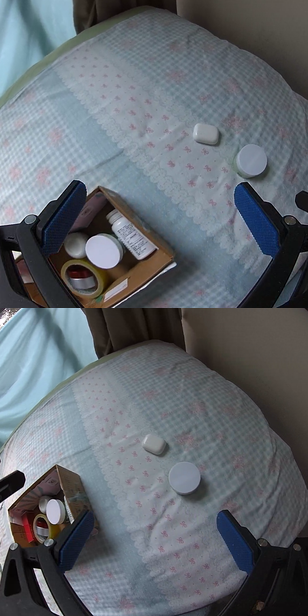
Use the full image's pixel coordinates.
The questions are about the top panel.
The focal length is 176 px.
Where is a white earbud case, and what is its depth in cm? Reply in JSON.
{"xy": [206, 133], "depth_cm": 38.2}
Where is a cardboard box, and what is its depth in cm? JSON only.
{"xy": [161, 253], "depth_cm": 24.6}
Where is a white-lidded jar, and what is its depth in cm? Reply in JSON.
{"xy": [104, 252], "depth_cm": 24.9}
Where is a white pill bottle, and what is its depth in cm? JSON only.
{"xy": [131, 236], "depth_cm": 27.1}
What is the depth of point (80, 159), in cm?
37.3
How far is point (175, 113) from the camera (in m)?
0.420
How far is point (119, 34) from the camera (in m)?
0.535
